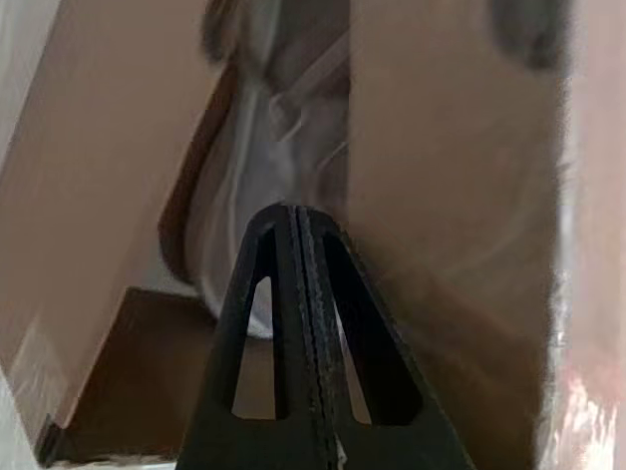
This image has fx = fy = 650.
Q: Who's farther from the camera here, the spot at [75, 235] or the spot at [1, 119]?
A: spot at [1, 119]
Q: How far is the spot at [65, 247] from the spot at [66, 113] in centimetres? Digits only.
A: 5.4
Q: I'd like to know which is nearer the camera: the spot at [87, 225] or the spot at [0, 39].
A: spot at [87, 225]
Q: What's the as-the-crow-flies distance from the spot at [0, 39] to the spot at [5, 53] in centimetres? Digits only.
A: 0.6
Q: Depth to the spot at [66, 113], please. I need it in centimetres. Digits only.
A: 24.1
Q: how far the spot at [87, 225] from the spot at [1, 119]
I need it in centimetres. Digits only.
A: 9.0
Q: Give me the range from the camera to the spot at [5, 53]. I need it in centimetres. Digits only.
A: 25.8
Q: Find the depth of the spot at [65, 247]. I need it in centimetres. Digits only.
A: 22.4
